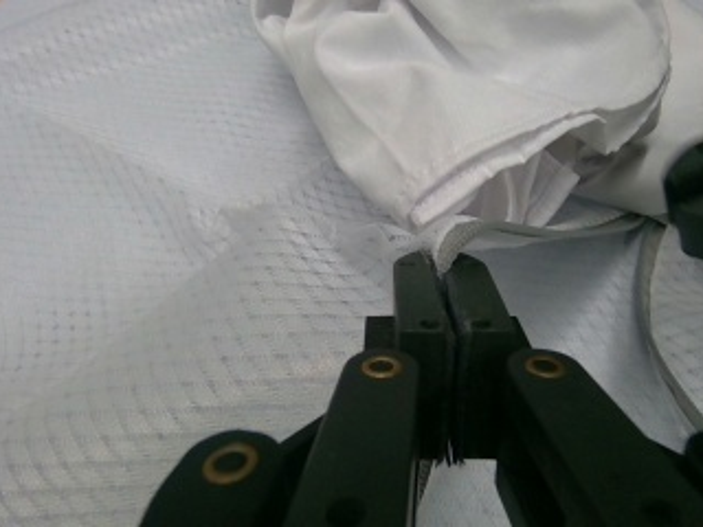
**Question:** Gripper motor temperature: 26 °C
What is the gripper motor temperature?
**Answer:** The gripper motor temperature is 26 °C.

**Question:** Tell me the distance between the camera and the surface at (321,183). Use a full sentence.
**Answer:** In this image, the depth of the surface at (321,183) is roughly 0.203 m.

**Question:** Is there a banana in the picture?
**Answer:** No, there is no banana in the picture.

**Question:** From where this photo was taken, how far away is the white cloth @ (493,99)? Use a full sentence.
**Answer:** The white cloth @ (493,99) sits 0.133 m from the camera.

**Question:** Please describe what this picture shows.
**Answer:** A black gripper pinches a grey edging strip beside a bunched-up piece of smooth white fabric, with white mesh material spread out around it.

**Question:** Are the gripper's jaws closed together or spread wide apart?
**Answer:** Closed together

